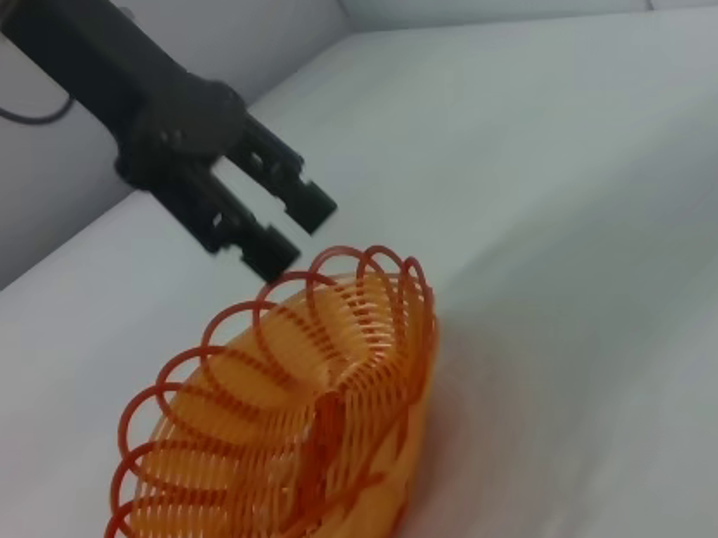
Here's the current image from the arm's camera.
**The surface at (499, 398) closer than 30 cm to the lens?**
no

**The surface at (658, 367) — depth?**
Depth: 36.5 cm.

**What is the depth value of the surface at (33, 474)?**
That's 56.4 cm.

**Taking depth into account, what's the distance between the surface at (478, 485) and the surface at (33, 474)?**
About 29.1 cm.

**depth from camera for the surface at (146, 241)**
The camera is 80.9 cm from the surface at (146, 241).

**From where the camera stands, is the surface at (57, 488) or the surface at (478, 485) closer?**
the surface at (478, 485)

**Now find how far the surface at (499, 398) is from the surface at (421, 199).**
Around 22.0 cm, point to point.

